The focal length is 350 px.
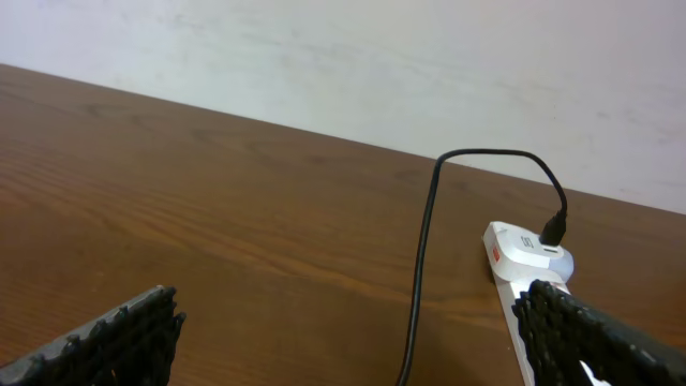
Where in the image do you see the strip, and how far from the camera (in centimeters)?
(519, 257), 31.5 centimeters

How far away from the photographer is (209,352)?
25.3 centimetres

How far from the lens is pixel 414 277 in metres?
0.348

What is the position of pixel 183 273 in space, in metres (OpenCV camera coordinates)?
(-0.141, 0.075, 0.313)

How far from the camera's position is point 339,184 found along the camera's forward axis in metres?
0.484

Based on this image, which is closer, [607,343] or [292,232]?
[607,343]

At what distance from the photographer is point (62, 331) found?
0.252 m

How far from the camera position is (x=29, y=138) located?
0.484 m

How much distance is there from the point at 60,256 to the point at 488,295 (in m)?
0.401

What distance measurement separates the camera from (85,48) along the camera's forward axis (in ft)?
2.090

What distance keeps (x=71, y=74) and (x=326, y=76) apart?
1.677 ft

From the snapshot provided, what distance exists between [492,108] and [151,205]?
0.510 m

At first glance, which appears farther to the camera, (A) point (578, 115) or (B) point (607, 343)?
(A) point (578, 115)

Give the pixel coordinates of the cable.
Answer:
(418, 267)

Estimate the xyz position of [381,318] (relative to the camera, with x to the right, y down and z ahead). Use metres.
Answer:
(0.036, 0.110, 0.299)

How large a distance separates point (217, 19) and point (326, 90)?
0.695 ft

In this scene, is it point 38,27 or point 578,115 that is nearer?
point 578,115

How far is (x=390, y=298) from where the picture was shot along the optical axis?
12.57 inches

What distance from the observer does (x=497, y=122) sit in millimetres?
567
